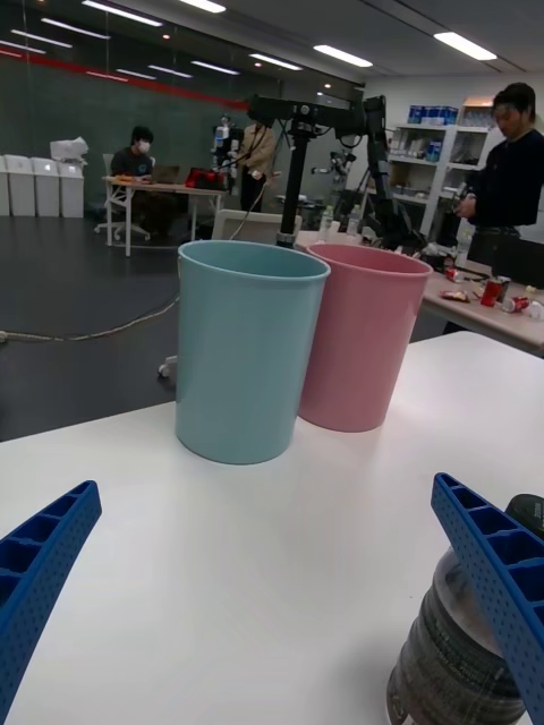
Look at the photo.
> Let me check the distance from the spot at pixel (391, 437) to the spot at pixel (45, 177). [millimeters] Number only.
6040
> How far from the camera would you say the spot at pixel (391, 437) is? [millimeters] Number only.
607
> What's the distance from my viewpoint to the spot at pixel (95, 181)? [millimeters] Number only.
5861
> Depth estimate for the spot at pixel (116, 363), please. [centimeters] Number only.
253.2
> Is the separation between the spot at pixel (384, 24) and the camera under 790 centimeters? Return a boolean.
True
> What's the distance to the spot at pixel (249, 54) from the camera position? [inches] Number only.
252.3
